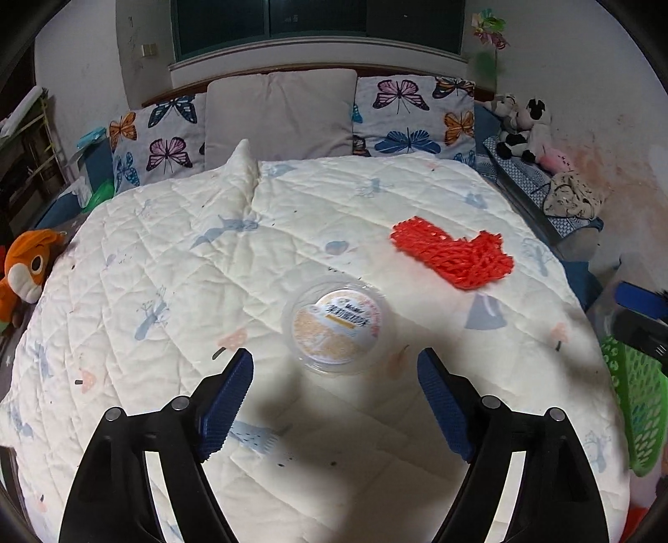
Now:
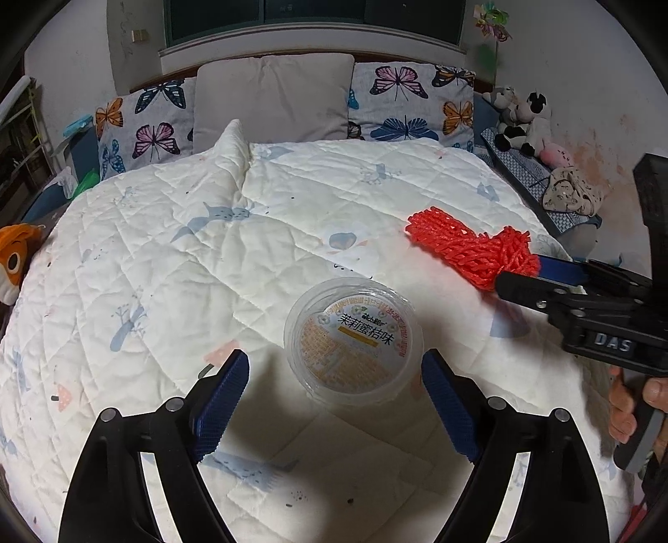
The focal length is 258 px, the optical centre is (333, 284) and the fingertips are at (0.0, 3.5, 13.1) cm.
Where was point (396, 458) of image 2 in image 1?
[375, 429]
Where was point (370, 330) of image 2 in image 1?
[351, 316]
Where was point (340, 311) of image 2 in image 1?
[329, 303]
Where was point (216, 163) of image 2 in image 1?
[228, 181]
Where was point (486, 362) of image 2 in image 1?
[461, 351]
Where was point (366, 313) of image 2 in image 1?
[349, 303]
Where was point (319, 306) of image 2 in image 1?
[312, 299]
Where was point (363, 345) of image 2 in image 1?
[344, 328]
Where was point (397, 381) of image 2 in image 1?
[369, 356]
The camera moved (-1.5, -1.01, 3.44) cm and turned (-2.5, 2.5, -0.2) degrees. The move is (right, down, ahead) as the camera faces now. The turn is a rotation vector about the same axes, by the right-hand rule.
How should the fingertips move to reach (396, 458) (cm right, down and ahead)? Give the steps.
Match in image 1: (375, 429)
Lens distortion: too large to triangulate
Depth by eye ≈ 11.5 cm
Right of the camera ≈ 3.5 cm
Down from the camera ≈ 9.6 cm
From the fingertips = (right, down, depth) - fingertips = (3.5, 9.6, 11.5) - (0.0, 3.5, 13.1) = (3.5, 6.1, -1.6) cm
Would closing now pinch that exact spot? no
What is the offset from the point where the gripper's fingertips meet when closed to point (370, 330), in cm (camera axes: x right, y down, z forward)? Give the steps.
Match in image 1: (351, 316)
Lens distortion: small
Without the rotation = (351, 316) rotated by (2.5, -2.5, 0.2) degrees = (340, 305)
Disparity in x = 340 - 370 = -30 px
Pixels from centre = 340 - 333 = 7 px
Depth = (focal length × move right - pixels from centre × move ahead) / disparity = (258 × (-1.5) - 7 × 3.44) / (-30) = (-387 - 24.08) / (-30) = -411.08 / (-30) = 13.7 cm
Right of the camera = (x - centre x) × depth / focal length = (370 - 333) × 13.7 / 258 = 2.0 cm
Down from the camera = (y - centre y) × depth / focal length = (330 - 284) × 13.7 / 258 = 2.4 cm
From the fingertips = (right, down, depth) - fingertips = (2.0, 2.4, 13.7) - (0.0, 3.5, 13.1) = (2.0, -1.1, 0.6) cm
Would closing now pinch that exact spot? maybe
